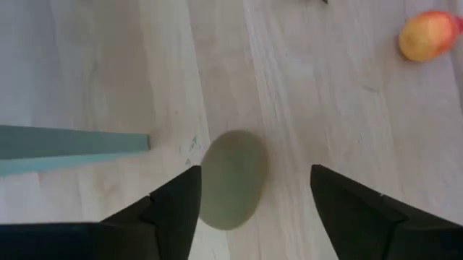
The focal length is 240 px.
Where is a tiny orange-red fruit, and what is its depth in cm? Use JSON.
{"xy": [428, 35], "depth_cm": 14.6}
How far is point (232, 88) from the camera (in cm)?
19.6
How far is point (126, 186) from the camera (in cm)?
21.7
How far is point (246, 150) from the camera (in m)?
0.162
